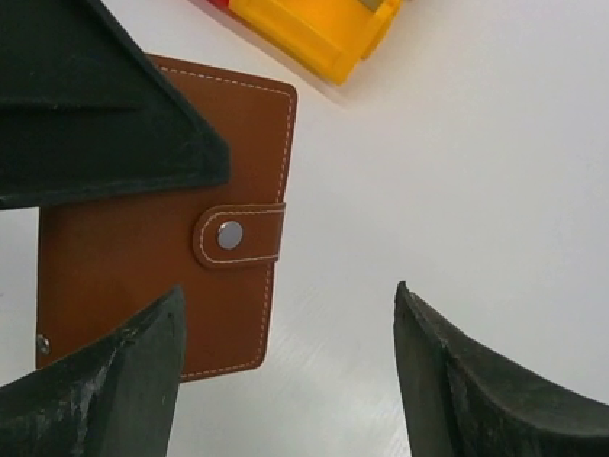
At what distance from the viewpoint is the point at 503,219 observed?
49.7 centimetres

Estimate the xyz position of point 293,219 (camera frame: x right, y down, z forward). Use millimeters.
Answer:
(-9, -7, 467)

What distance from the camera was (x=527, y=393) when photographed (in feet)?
0.27

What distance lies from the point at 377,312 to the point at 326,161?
134 millimetres

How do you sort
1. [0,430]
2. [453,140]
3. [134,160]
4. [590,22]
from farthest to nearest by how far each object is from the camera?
[590,22]
[453,140]
[134,160]
[0,430]

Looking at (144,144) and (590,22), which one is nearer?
(144,144)

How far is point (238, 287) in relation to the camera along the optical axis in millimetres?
195

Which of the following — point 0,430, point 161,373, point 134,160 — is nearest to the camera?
point 0,430

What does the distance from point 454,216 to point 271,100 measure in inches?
13.12

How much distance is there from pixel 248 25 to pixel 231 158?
37.1 centimetres

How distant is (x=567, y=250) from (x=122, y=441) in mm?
480

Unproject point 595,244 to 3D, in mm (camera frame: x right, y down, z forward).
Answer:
(261, 14, 504)

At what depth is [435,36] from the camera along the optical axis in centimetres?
54.6

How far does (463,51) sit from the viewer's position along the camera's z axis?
1.792 feet

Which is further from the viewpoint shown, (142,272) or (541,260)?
(541,260)

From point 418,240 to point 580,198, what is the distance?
0.17 metres

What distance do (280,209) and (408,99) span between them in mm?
355

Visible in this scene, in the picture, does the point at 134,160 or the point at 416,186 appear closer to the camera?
the point at 134,160

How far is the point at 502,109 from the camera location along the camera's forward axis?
53.2 centimetres

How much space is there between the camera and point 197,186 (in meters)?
0.17

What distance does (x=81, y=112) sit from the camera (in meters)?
0.15

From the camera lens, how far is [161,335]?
12.4 centimetres

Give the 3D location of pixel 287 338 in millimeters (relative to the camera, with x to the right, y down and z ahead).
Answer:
(-13, 85, 437)
